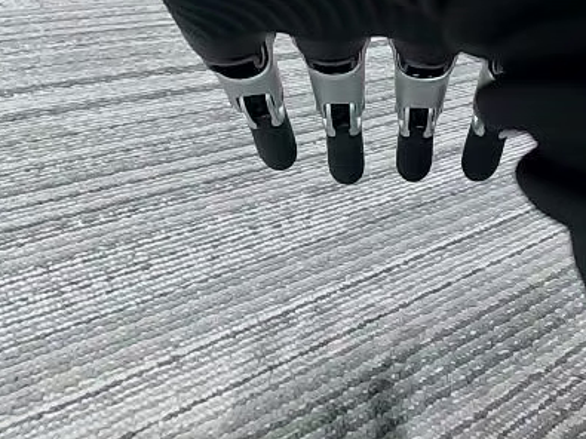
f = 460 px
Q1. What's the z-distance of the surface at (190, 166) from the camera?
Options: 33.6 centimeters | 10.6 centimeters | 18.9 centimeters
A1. 33.6 centimeters

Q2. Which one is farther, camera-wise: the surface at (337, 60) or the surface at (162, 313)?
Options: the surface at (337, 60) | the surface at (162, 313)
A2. the surface at (162, 313)

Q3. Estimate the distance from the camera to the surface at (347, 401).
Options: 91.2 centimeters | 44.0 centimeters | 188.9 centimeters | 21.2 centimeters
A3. 21.2 centimeters

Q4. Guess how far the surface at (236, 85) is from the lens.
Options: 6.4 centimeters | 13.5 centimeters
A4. 13.5 centimeters

